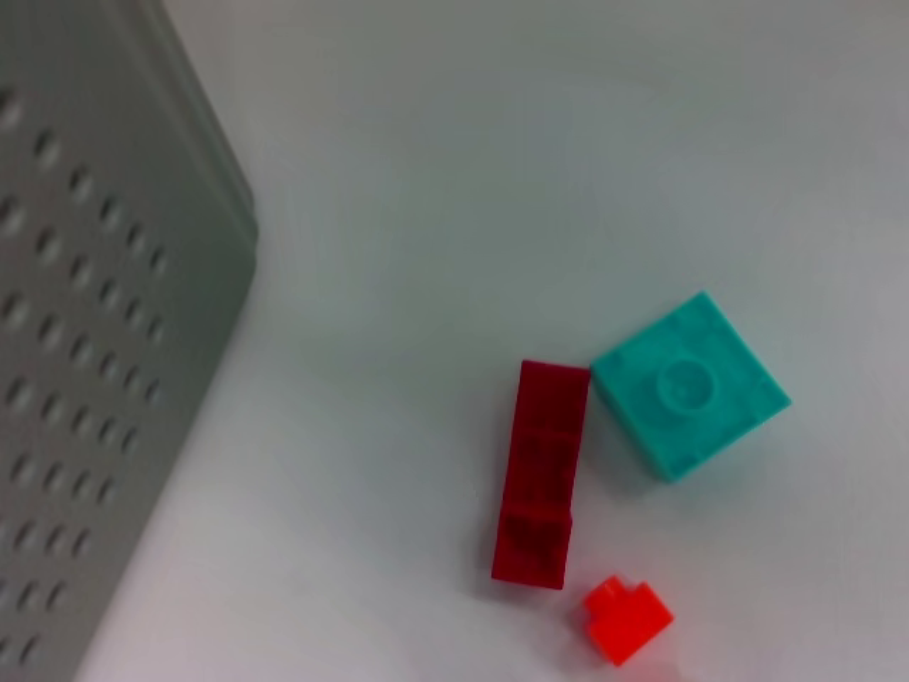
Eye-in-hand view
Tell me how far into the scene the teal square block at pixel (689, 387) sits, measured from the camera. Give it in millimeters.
195 millimeters
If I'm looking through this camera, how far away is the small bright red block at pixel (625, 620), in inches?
7.1 inches
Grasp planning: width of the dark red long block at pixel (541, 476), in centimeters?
1.5 centimeters
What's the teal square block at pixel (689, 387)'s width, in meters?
0.034 meters
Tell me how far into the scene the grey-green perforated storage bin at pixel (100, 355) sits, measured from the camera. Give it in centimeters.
14.7 centimeters
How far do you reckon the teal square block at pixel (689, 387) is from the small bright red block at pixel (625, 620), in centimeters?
5.3 centimeters
